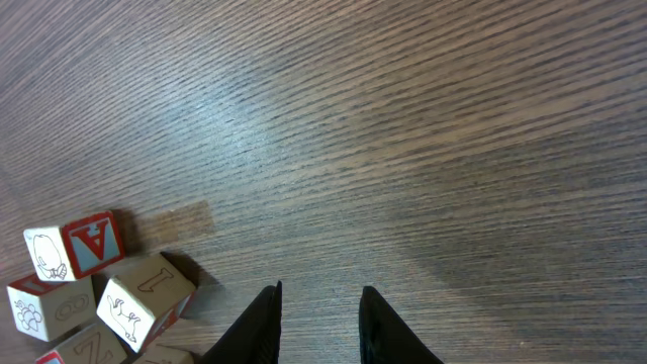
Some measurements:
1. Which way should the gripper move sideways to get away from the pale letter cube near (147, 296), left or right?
Right
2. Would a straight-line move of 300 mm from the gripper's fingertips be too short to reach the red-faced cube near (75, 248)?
No
